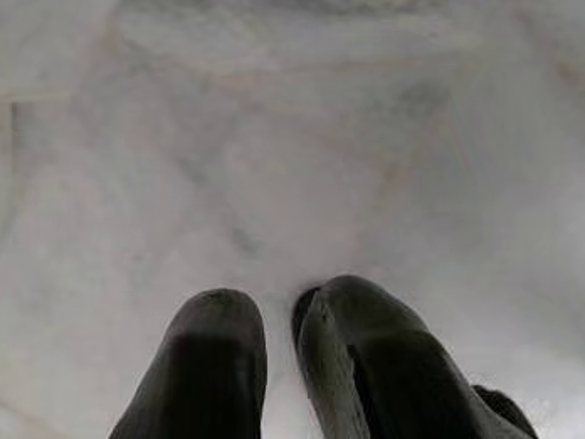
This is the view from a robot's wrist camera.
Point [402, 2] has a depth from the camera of 26.4 in.
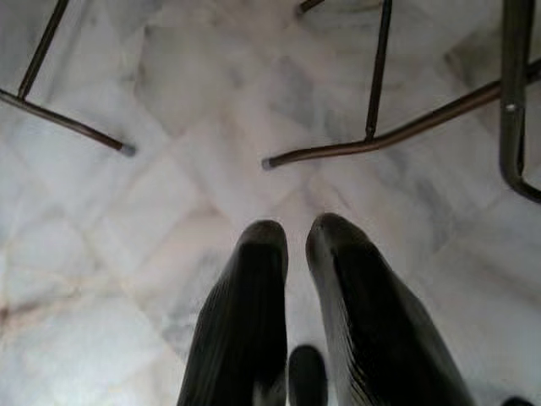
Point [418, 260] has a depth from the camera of 26.4 in.
